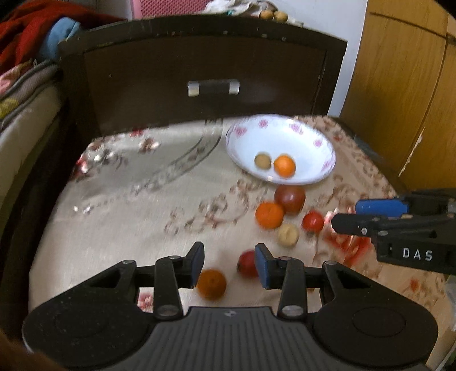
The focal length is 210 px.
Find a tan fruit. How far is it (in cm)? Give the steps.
Location: (288, 235)
Opposite edges: (285, 247), (289, 223)
Apparent span = √((289 - 285)² + (247 - 223)²) = 24 px
Real span ≈ 2.9 cm
Distance from the camera = focal length · real span / apparent span = 210 · 2.9 / 24 = 25.4 cm
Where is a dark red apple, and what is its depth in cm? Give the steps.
Location: (290, 197)
Opposite edges: (289, 215), (290, 185)
Apparent span = √((290 - 289)² + (215 - 185)²) = 30 px
Real span ≈ 3.7 cm
Distance from the camera = focal length · real span / apparent span = 210 · 3.7 / 30 = 25.9 cm
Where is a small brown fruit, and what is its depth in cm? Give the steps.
Location: (262, 160)
Opposite edges: (254, 160), (271, 161)
Apparent span = √((271 - 254)² + (161 - 160)²) = 17 px
Real span ≈ 2.6 cm
Distance from the camera = focal length · real span / apparent span = 210 · 2.6 / 17 = 32.1 cm
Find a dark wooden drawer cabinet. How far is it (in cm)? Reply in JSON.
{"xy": [199, 74], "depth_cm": 32.4}
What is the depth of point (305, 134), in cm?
37.2
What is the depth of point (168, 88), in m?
0.329
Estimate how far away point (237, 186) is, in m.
0.310
